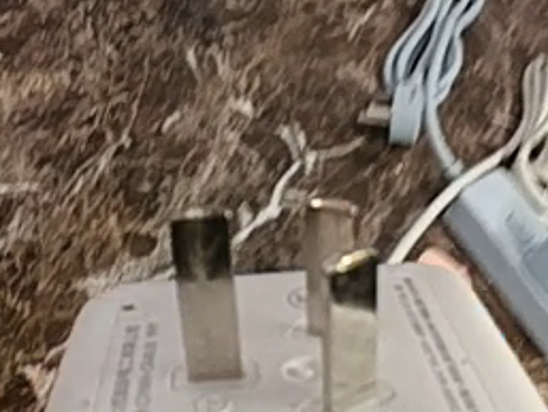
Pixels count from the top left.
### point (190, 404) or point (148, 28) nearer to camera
Point (190, 404)

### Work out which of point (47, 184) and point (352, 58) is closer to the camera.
Point (47, 184)

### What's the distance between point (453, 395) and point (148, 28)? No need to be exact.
387 millimeters

